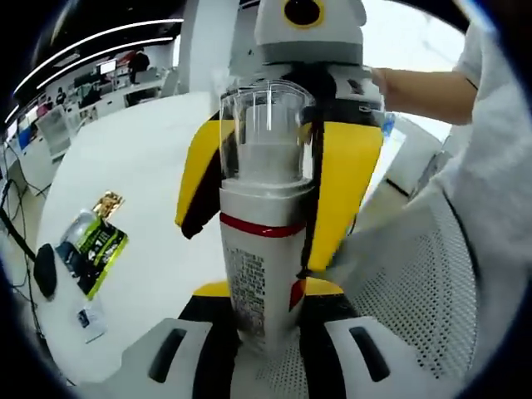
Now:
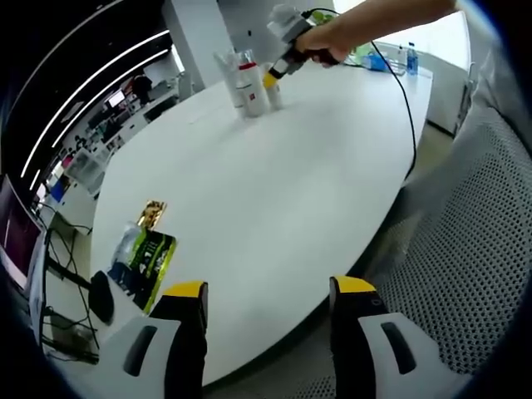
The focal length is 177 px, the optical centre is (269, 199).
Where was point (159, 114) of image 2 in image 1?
[137, 102]
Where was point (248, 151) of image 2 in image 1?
hidden
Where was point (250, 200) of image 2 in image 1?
hidden
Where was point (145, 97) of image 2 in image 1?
[133, 77]
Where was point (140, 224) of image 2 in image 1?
[96, 210]
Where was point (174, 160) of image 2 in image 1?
[140, 158]
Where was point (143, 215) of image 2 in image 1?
[100, 203]
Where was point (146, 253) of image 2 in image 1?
[97, 242]
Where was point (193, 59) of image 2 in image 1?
[189, 57]
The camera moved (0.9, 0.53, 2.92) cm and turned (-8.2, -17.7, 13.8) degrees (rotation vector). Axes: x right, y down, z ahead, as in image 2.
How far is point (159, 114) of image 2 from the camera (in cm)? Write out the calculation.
Match in image 1: (137, 102)
Lens distortion: too large to triangulate
Estimated depth ≈ 196.1 cm
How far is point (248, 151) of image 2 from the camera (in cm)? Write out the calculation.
Match in image 1: hidden, so can't triangulate
Estimated depth ≈ 29.5 cm
